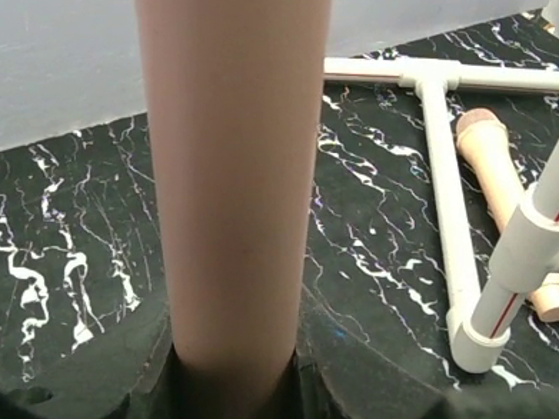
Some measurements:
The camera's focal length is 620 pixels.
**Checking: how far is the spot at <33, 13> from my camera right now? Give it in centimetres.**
about 56.1 centimetres

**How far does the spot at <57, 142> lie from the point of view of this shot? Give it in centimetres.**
about 64.4 centimetres

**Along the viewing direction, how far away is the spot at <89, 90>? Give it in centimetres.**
about 64.0 centimetres

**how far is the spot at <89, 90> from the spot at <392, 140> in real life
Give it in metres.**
about 0.325 metres

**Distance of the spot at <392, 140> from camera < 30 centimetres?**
no

